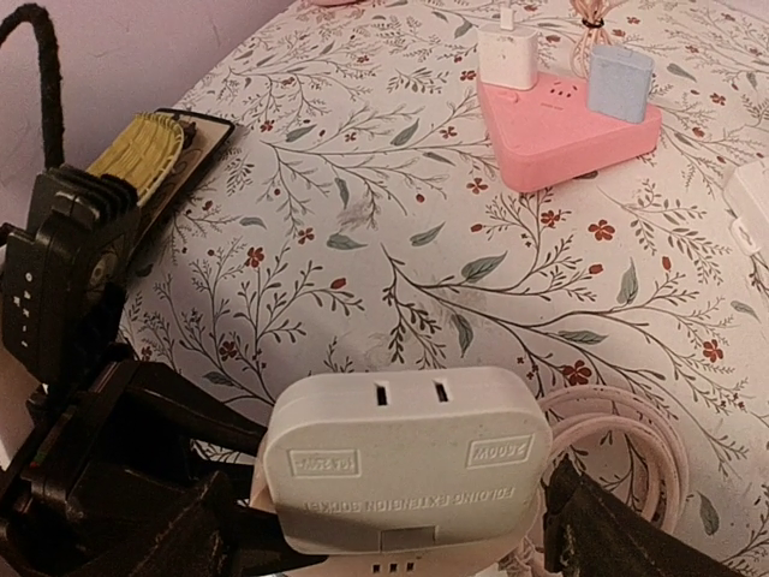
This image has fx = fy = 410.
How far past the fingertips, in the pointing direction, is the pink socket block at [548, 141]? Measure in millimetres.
177 millimetres

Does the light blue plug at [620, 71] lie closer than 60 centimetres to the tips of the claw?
Yep

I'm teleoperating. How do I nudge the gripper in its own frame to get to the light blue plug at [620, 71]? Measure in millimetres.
Right: 144 millimetres, then up: 122 millimetres, then forward: 176 millimetres

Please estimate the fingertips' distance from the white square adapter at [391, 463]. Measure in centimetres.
2 centimetres

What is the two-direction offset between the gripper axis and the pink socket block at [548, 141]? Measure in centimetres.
Right: 10 centimetres, then up: 7 centimetres

